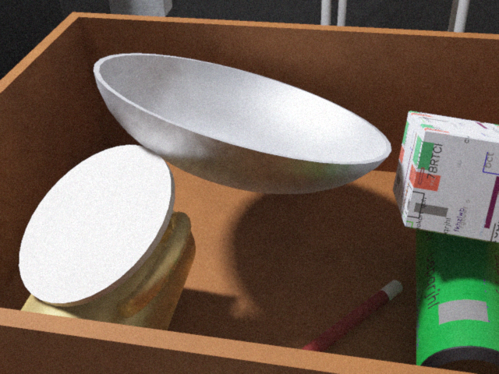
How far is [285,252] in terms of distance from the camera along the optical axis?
17.82 inches

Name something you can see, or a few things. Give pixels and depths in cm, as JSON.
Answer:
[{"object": "bowl", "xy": [238, 121], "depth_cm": 45.8}]

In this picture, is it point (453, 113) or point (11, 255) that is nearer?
point (11, 255)

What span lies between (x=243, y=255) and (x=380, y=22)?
2201mm

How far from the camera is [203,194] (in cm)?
50.8

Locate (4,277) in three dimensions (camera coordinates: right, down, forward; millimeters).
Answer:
(-160, 59, 428)

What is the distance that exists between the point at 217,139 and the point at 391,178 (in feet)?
0.806

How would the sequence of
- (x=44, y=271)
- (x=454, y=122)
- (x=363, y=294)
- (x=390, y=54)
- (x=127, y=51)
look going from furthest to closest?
(x=127, y=51) → (x=390, y=54) → (x=363, y=294) → (x=454, y=122) → (x=44, y=271)

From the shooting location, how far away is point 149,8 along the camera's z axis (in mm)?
2572

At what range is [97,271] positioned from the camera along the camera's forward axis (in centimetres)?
31.0

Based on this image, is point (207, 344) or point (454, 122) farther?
point (454, 122)

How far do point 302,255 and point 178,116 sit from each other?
4.95 inches

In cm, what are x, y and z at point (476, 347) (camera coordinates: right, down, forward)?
(11.0, 7.8, 31.7)

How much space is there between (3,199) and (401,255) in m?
0.265

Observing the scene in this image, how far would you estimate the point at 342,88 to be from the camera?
1.603 ft

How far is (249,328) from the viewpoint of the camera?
0.399 m

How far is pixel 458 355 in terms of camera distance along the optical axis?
319 millimetres

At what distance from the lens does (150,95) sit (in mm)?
429
